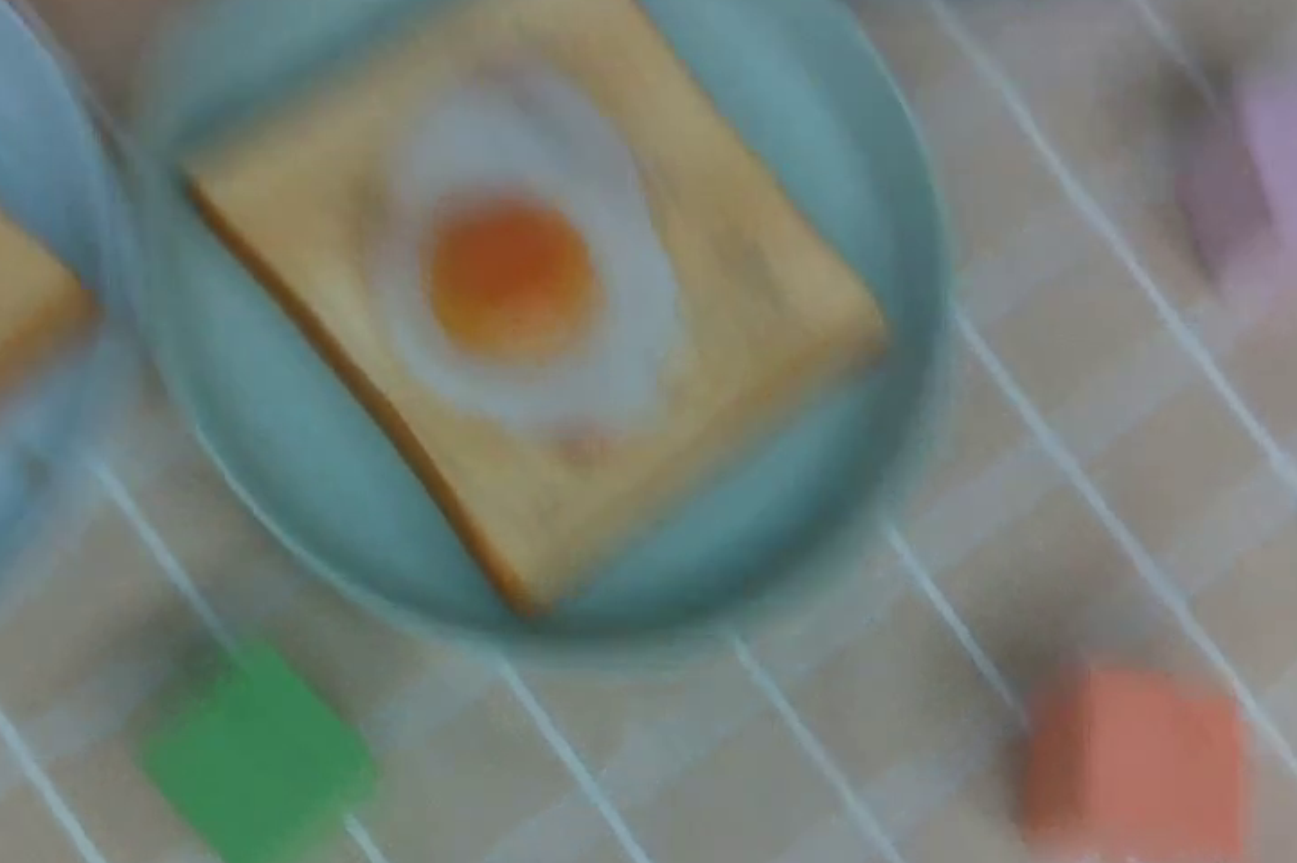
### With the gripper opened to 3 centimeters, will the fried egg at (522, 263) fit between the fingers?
no

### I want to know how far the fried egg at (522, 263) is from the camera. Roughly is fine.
around 0.37 meters

